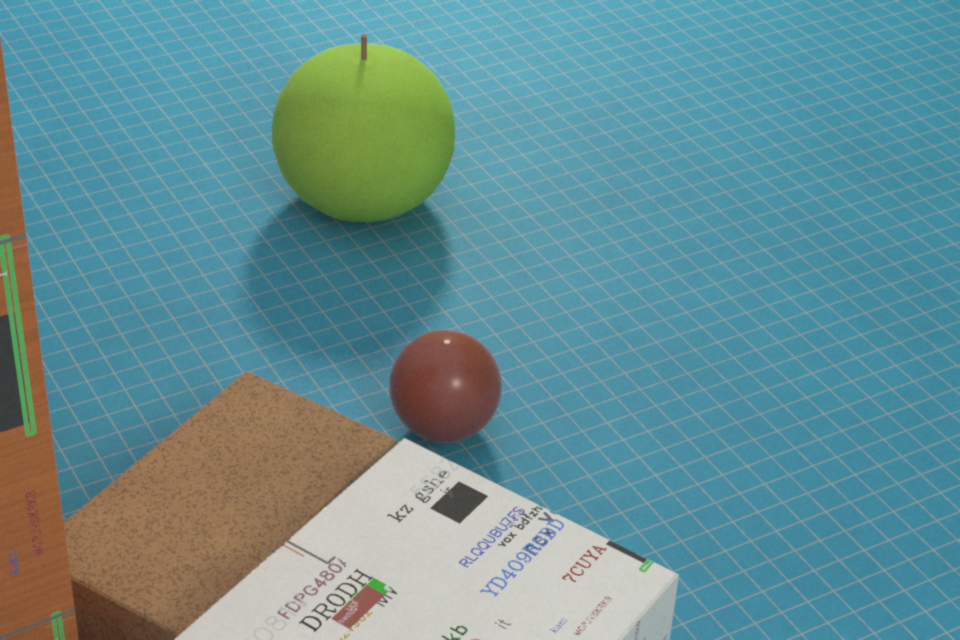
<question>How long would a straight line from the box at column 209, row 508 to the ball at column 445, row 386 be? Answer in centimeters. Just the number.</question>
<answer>9.8</answer>
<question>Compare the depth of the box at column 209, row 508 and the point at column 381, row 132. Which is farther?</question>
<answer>point at column 381, row 132</answer>
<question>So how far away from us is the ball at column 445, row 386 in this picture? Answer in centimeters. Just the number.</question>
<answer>64.9</answer>
